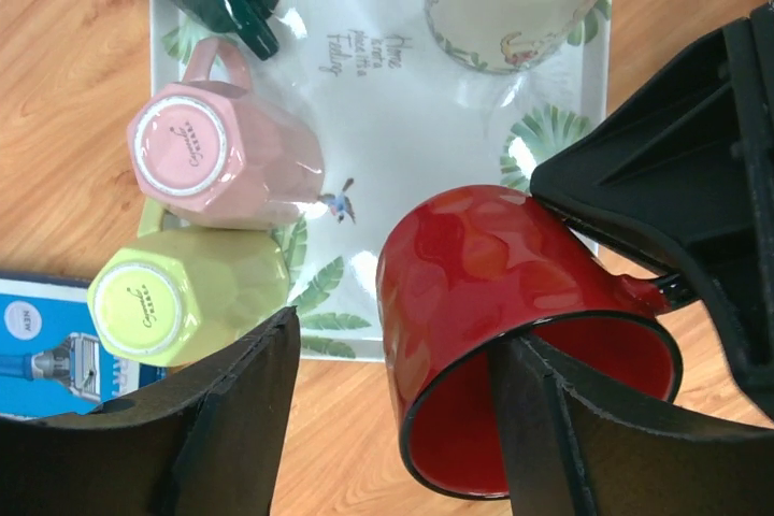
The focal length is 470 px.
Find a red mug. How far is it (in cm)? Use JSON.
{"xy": [490, 274], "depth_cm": 13.5}
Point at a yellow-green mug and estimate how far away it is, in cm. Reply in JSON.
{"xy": [189, 285], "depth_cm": 23.1}
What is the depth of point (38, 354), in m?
0.333
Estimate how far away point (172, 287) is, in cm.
22.8
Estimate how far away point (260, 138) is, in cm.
23.2
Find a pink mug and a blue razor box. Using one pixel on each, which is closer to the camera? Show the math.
Pink mug: pixel (225, 153), depth ≈ 21.9 cm
Blue razor box: pixel (25, 366), depth ≈ 33.4 cm
Depths: 21.9 < 33.4
Closer to the camera: pink mug
